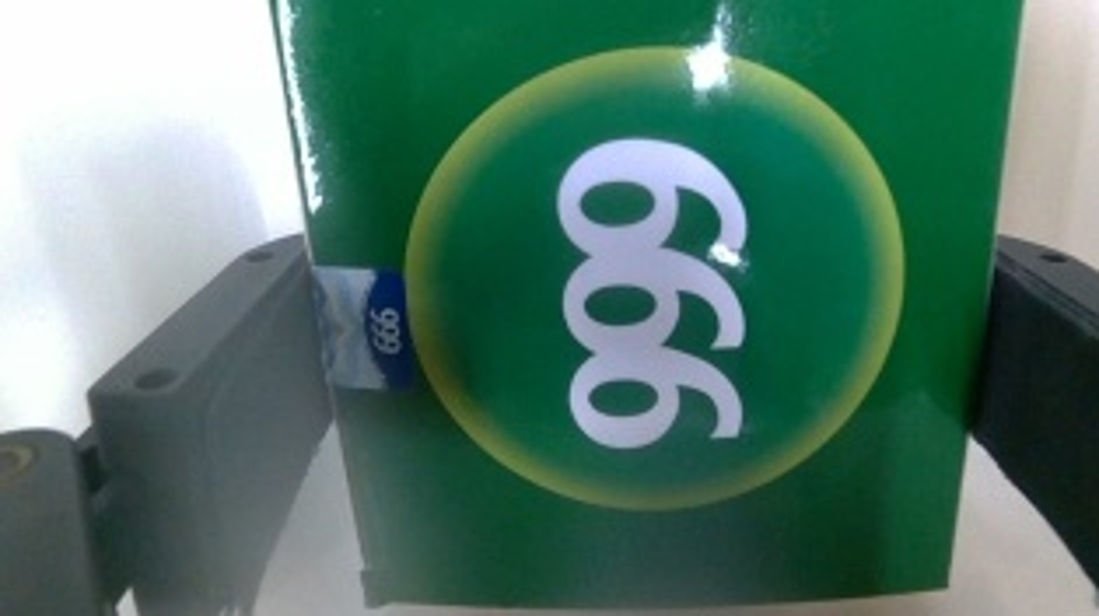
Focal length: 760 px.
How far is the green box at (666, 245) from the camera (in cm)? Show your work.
Actual size: about 7.3 cm
Edge pixels: (318, 265), (992, 227)
Size in pixels = sqrt((992 - 318)^2 + (265 - 227)^2) = 675 px
Depth = focal length * actual size / size in pixels = 760 * 7.3 / 675 = 8.2 cm
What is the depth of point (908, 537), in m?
0.092
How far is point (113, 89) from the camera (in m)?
0.168
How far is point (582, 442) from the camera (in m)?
0.087
